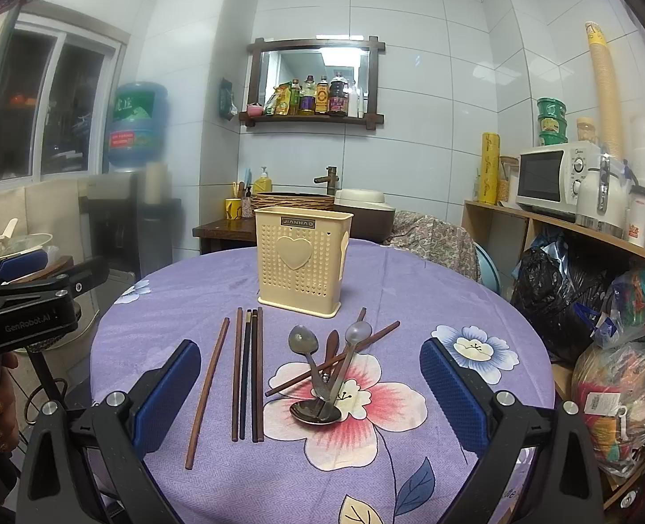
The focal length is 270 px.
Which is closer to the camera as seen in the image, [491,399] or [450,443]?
[491,399]

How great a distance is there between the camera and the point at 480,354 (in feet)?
1.072

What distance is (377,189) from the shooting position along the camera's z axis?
1404 millimetres

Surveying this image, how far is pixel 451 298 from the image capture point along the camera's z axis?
1.671 ft

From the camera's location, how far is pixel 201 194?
1126mm

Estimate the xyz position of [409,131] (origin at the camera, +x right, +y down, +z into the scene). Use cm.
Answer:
(47.2, -69.8, 129.6)

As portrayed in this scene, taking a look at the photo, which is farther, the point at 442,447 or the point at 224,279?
the point at 224,279

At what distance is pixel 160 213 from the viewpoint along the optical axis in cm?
94.5

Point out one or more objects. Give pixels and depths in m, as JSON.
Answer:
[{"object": "table", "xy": [465, 296], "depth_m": 0.517}]

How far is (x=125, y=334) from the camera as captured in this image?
0.301 metres

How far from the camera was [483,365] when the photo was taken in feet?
0.995

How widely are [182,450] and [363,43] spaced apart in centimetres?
170.1

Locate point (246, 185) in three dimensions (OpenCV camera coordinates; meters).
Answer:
(-0.413, -0.420, 1.423)

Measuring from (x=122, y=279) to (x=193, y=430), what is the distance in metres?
1.049

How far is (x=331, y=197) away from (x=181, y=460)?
1.076 meters

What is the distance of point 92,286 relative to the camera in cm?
12.5

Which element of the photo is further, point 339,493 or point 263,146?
point 263,146

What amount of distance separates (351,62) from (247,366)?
1567 millimetres
